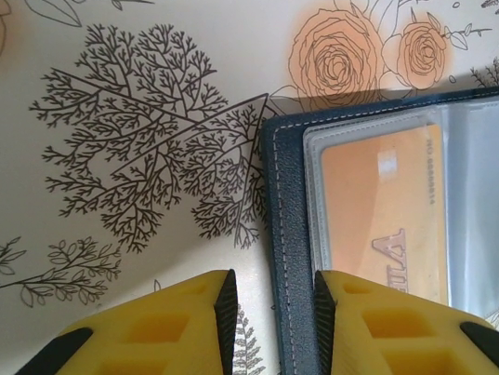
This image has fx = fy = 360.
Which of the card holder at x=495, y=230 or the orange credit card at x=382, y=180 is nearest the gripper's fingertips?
The orange credit card.
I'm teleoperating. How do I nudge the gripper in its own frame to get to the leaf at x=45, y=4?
Left: 5.4 cm / up: 6.7 cm / forward: 2.0 cm.
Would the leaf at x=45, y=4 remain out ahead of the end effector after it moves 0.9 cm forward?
Yes.
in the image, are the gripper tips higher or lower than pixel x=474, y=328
Higher.
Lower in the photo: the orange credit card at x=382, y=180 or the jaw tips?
The jaw tips.
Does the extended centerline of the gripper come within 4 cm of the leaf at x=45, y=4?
No.
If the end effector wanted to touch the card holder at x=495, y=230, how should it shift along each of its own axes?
Right: 9.8 cm / down: 2.7 cm / forward: 5.9 cm.
